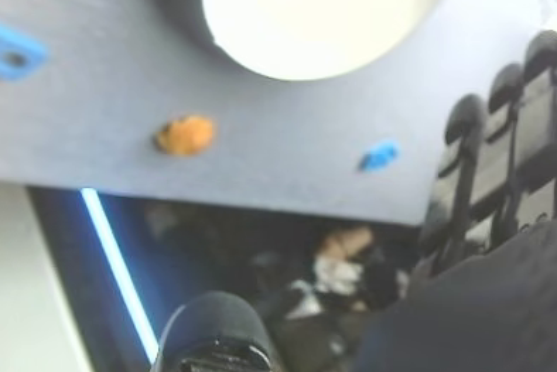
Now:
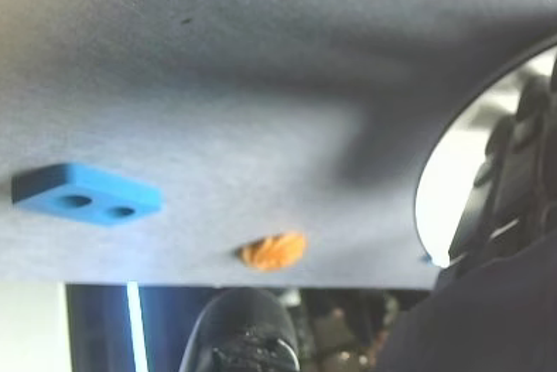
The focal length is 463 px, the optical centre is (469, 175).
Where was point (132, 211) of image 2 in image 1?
[23, 61]
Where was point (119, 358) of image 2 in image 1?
[115, 315]
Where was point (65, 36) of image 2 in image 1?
out of view
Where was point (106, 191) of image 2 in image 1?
out of view
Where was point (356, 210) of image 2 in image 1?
[239, 80]
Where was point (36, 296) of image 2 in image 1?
[24, 276]
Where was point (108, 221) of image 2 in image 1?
[10, 72]
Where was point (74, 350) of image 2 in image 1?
[71, 313]
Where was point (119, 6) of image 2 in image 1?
out of view
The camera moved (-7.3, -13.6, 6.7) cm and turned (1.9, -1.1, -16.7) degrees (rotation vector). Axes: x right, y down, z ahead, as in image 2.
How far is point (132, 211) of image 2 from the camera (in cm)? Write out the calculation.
Same point in image 1: (23, 61)
Lens distortion: too large to triangulate
Depth ≈ 18.9 cm
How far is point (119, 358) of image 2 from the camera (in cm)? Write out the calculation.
Same point in image 1: (115, 315)
Lens distortion: small
Corrected for the turn = (115, 315) rotated by (-1.9, 1.1, 16.7) degrees = (99, 223)
Parallax in y = 223 − 358 = -135 px
Pixels from centre = 223 − 175 = 48 px
Depth = (focal length × move down − pixels from centre × move ahead) ÷ parallax = (463 × (-13.6) − 48 × 6.7) ÷ (-135) = (-6296.8 − 321.6) ÷ (-135) = -6618.4 ÷ (-135) = 49.0 cm
